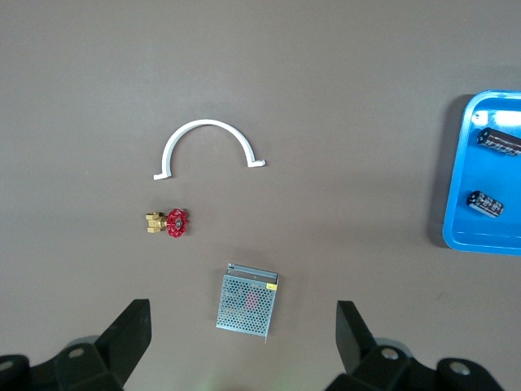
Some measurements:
**Question:** vertical offset of the white half-round clamp from the tool axis in the end effector's frame? Tell me briefly.
**Answer:** Should be 16.0cm up.

**Question:** Along the approach axis, how far is the red valve ahead of the jaws? Tell me briefly.
**Answer:** Roughly 40.1cm ahead of the tips.

**Question:** How far away does the white half-round clamp sit from the point where this was shot? Tell me briefly.
**Answer:** 54.5cm.

**Question:** Gripper needs to go left or right to reach the red valve? Tell me briefly.
**Answer:** Hmm, left.

**Question:** How far to the left or right of where the gripper is pointing is the white half-round clamp? Reply in plain English.
**Answer:** 9.7cm to the left to line up with the white half-round clamp.

